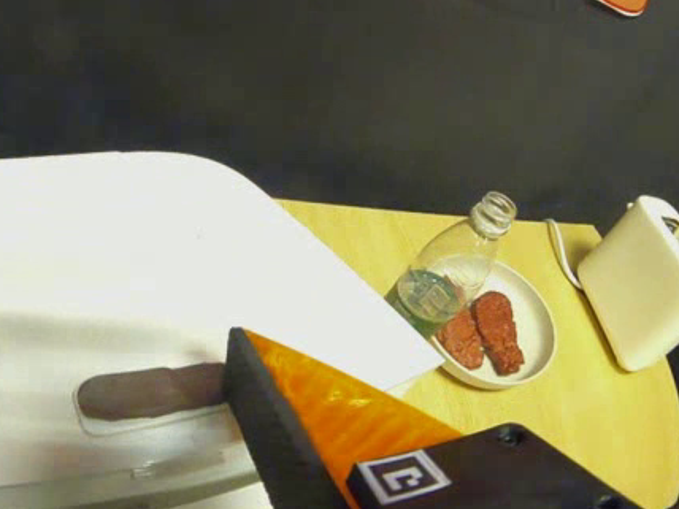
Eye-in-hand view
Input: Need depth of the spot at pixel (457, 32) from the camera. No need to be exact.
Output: 56 cm.
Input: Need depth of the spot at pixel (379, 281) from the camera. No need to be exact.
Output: 56 cm.
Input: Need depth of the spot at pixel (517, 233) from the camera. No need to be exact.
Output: 73 cm.
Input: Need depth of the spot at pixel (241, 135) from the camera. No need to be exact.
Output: 61 cm.
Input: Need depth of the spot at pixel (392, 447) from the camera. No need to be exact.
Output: 10 cm.
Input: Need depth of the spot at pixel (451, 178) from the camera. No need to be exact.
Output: 75 cm.
